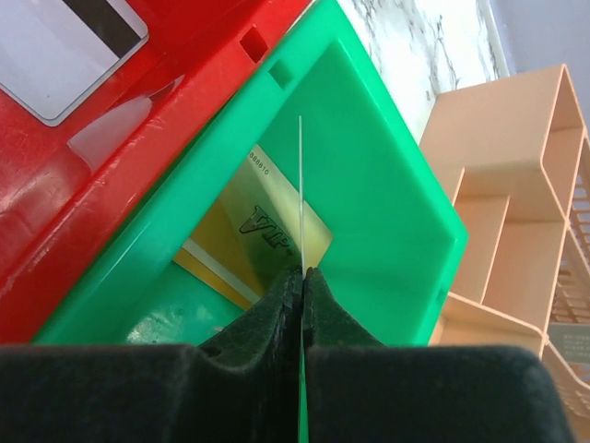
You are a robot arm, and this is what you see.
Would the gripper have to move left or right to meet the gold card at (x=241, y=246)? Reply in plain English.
To reach the gold card at (x=241, y=246), the hand has to go left.
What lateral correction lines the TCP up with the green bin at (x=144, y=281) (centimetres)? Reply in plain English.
Compared with the fingertips, the green bin at (x=144, y=281) sits off to the side by 3.1 centimetres left.
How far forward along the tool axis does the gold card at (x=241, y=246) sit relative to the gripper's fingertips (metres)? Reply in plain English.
The axial distance from the jaws to the gold card at (x=241, y=246) is 0.030 metres.
